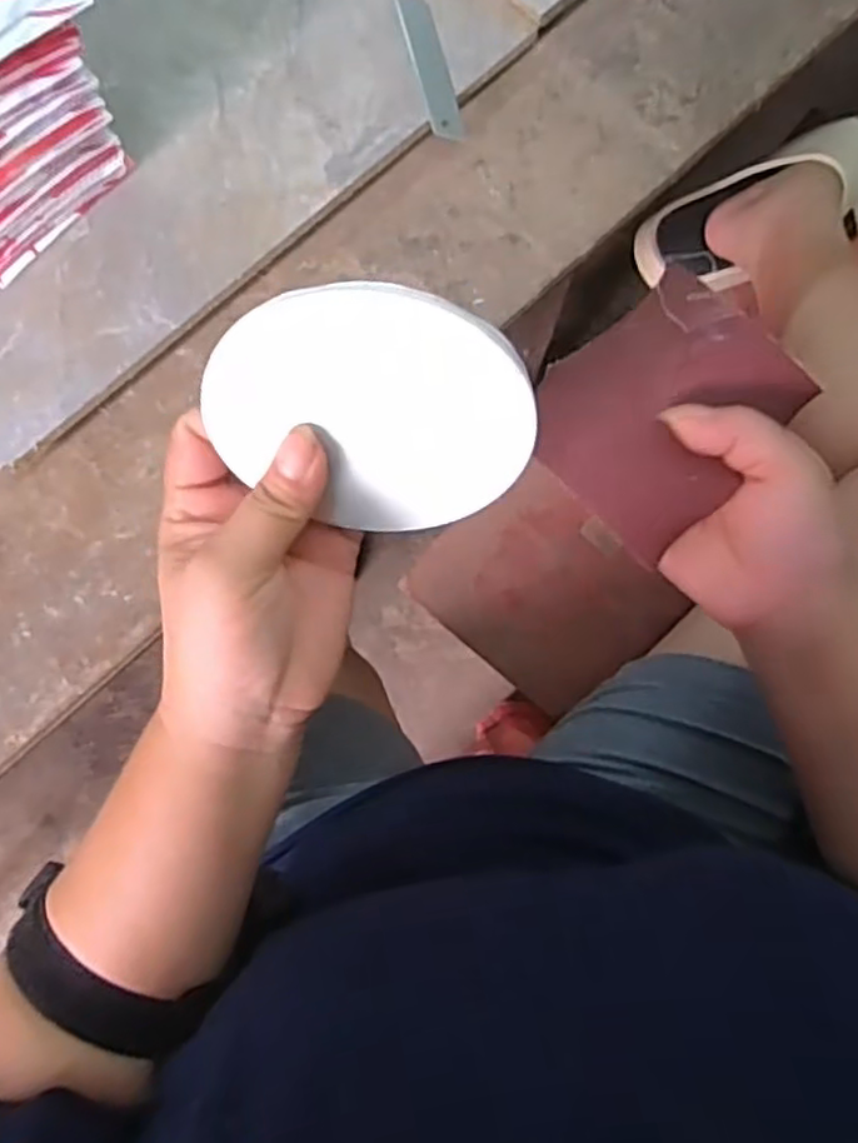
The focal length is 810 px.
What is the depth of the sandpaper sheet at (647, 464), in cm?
32.2
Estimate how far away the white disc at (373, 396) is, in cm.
24.9
